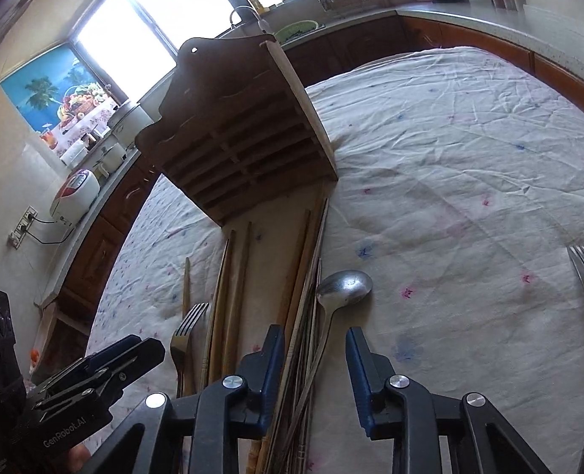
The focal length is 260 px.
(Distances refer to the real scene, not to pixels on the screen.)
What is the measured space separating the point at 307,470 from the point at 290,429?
0.028 m

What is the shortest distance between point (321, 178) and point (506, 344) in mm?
200

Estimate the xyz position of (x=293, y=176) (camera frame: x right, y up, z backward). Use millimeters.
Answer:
(1, 56, -238)

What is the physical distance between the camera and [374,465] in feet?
0.283

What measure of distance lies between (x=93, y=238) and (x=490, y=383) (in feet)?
4.069

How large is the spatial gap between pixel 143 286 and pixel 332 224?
262 mm

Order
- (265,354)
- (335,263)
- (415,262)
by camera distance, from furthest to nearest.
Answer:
(335,263)
(415,262)
(265,354)

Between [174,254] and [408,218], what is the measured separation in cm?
26.6

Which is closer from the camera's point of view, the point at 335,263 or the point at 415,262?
the point at 415,262

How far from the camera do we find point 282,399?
13.1cm

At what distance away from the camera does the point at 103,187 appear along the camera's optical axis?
1.128 metres

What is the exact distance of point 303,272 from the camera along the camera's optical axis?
0.184m

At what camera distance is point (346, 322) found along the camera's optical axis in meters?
0.146

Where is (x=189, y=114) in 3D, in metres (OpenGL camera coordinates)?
(-0.094, 0.113, -0.205)

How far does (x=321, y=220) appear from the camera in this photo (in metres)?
0.208

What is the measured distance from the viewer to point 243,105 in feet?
0.603

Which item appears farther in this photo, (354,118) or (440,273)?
(354,118)

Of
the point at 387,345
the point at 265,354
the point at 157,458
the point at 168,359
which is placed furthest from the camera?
the point at 168,359

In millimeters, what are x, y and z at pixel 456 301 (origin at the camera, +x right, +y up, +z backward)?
(90, -33, -120)

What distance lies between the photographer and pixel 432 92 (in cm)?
25.9

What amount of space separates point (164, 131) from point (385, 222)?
217 mm

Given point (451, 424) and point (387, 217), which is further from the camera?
point (387, 217)

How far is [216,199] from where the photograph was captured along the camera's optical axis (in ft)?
0.850
